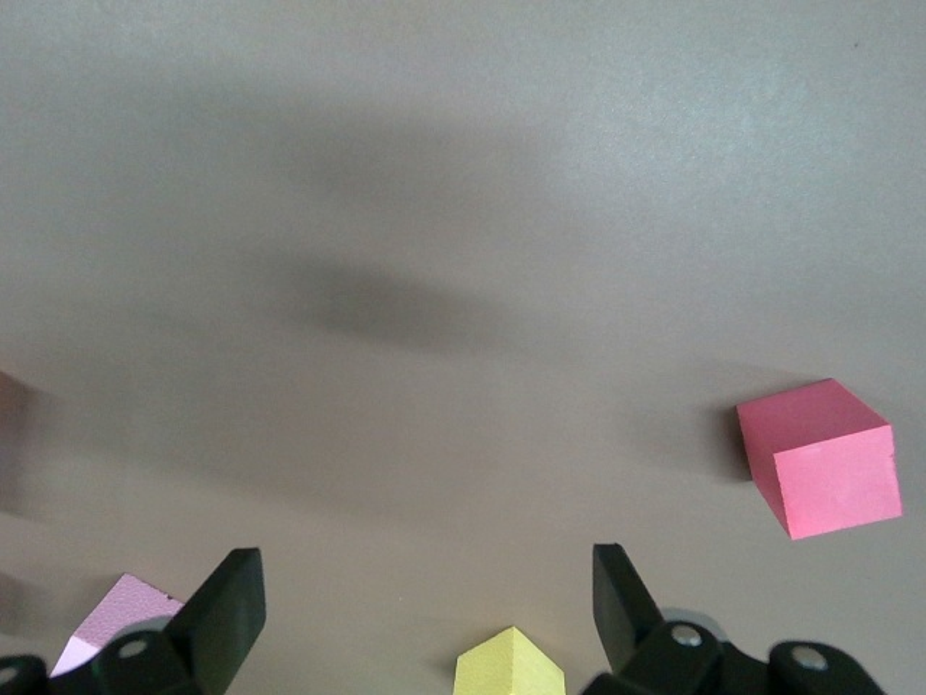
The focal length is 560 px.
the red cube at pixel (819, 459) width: 7.7 centimetres
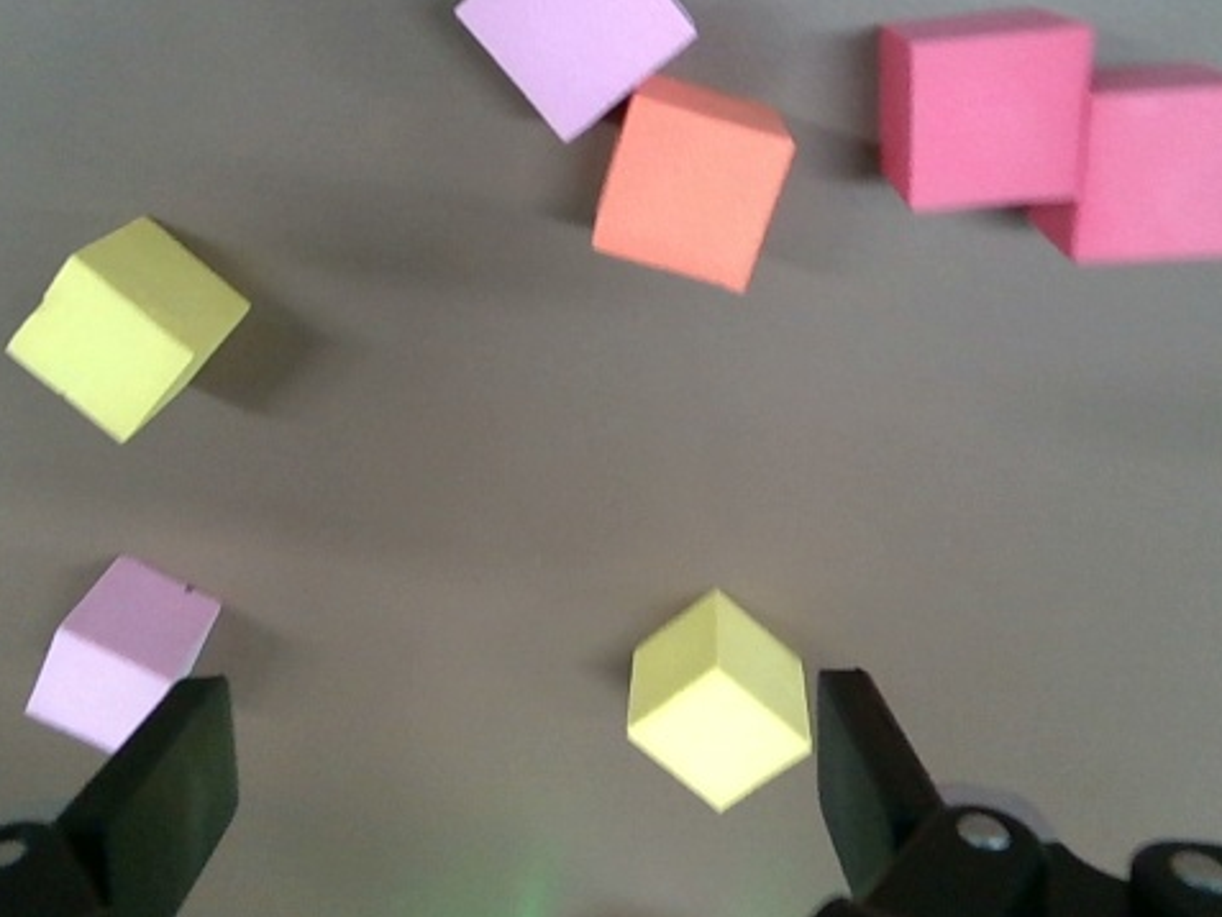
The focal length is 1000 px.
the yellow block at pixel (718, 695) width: 9.1 centimetres
